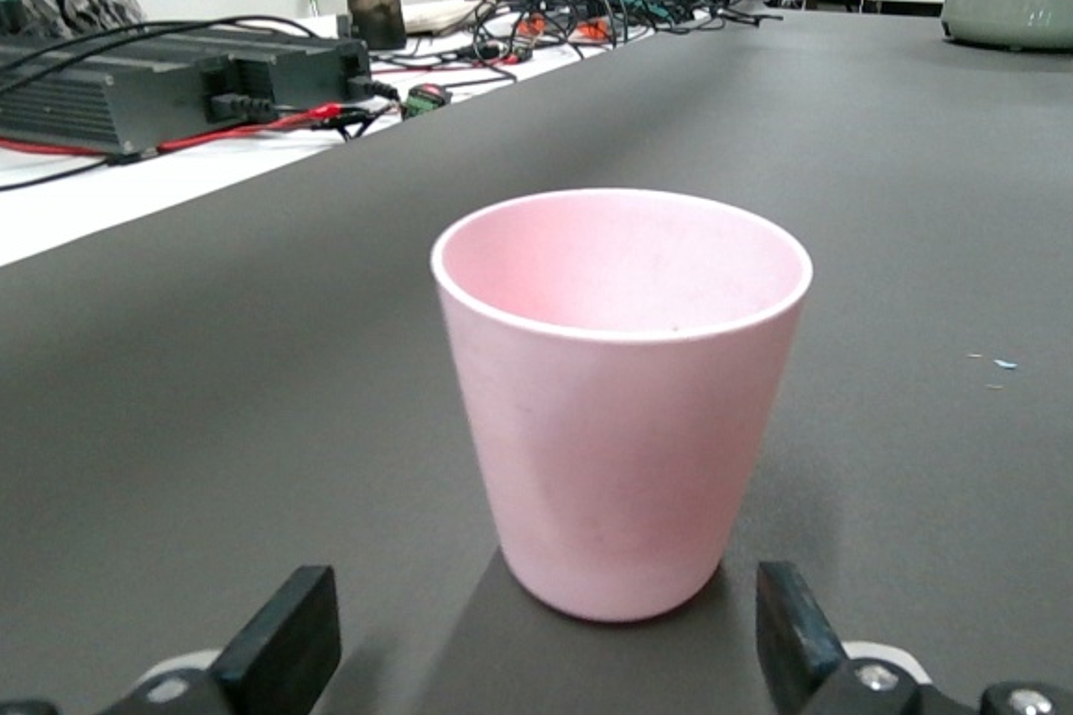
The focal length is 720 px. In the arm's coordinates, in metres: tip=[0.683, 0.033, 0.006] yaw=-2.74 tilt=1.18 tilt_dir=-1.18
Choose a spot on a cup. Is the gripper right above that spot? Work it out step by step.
Cup: pixel (604, 442)
Going straight down, the gripper lands at: (551, 612)
Offset right in the picture: about 0.012 m
Offset up in the picture: about -0.010 m (measured parallel to the ground, though from here the point appears above the landing spot)
Picture right, in the arm's axes = (cos(yaw), sin(yaw)) = (cos(-2.74), sin(-2.74)) = (-0.920, -0.391)
Picture up, in the arm's axes = (-sin(yaw), cos(yaw)) = (0.391, -0.920)
Move = offset right * picture right + offset up * picture up = 0.012 * (-0.920, -0.391) + (-0.010) * (0.391, -0.920) = (-0.015, 0.005) m
Target = tip + move = (0.683, 0.033) + (-0.015, 0.005) = (0.668, 0.038) m
Length of the move = sqrt((-0.015)^2 + 0.005^2) = 0.016 m
Lined up (within 0.02 m)? 0.016 < 0.02, so yes
